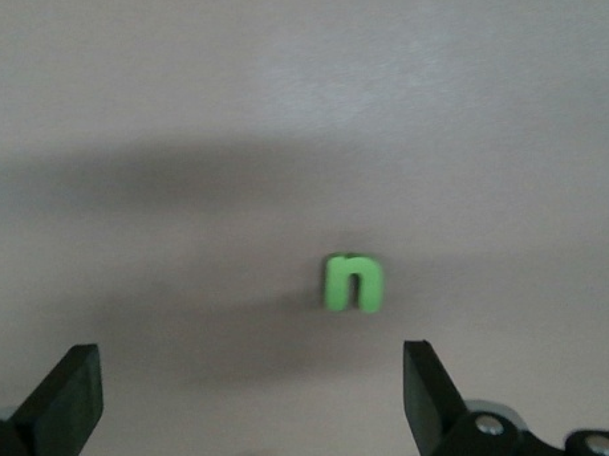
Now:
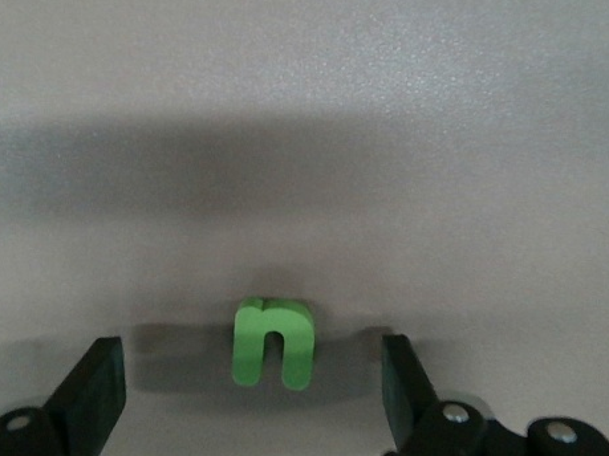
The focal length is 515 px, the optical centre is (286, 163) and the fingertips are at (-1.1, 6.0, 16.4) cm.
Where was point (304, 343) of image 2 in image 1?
[376, 281]
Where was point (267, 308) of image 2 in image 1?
[350, 257]
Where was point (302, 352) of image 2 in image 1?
[374, 287]
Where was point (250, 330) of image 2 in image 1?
[338, 272]
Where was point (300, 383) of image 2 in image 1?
[373, 307]
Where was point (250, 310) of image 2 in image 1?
[338, 259]
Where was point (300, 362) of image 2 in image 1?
[373, 293]
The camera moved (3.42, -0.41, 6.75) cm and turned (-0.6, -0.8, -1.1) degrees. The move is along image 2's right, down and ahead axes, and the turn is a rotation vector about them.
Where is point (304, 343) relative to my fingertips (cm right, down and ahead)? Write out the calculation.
Same point in image 1: (376, 281)
Lens distortion: small
Corrected for the turn = (376, 281) rotated by (0.6, 0.8, 1.1) degrees = (381, 277)
Parallax in x = 381 - 304 = 77 px
Pixels from centre = 381 - 286 = 95 px
Depth = (focal length * move right - pixels from centre * move ahead) / parallax = (515 * 3.42 - 95 * 6.75) / 77 = (1761.3 - 641.25) / 77 = 1120.05 / 77 = 14.5 cm
Right of the camera = (x - centre x) * depth / focal length = (304 - 286) * 14.5 / 515 = 0.5 cm
Down from the camera = (y - centre y) * depth / focal length = (343 - 163) * 14.5 / 515 = 5.1 cm
From the fingertips = (right, down, depth) - fingertips = (0.5, 5.1, 14.5) - (-1.1, 6.0, 16.4) = (1.6, -0.9, -1.9) cm
If I closed now, would that point be between the fingertips? maybe
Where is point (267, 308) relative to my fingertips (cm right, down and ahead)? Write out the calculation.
Same point in image 1: (350, 257)
Lens distortion: small
Corrected for the turn = (350, 257) rotated by (0.6, 0.8, 1.1) degrees = (355, 253)
Parallax in x = 355 - 267 = 88 px
Pixels from centre = 355 - 286 = 69 px
Depth = (focal length * move right - pixels from centre * move ahead) / parallax = (515 * 3.42 - 69 * 6.75) / 88 = (1761.3 - 465.75) / 88 = 1295.55 / 88 = 14.7 cm
Right of the camera = (x - centre x) * depth / focal length = (267 - 286) * 14.7 / 515 = -0.5 cm
Down from the camera = (y - centre y) * depth / focal length = (308 - 163) * 14.7 / 515 = 4.1 cm
From the fingertips = (right, down, depth) - fingertips = (-0.5, 4.1, 14.7) - (-1.1, 6.0, 16.4) = (0.6, -1.9, -1.7) cm
If I closed now, would that point be between the fingertips? no
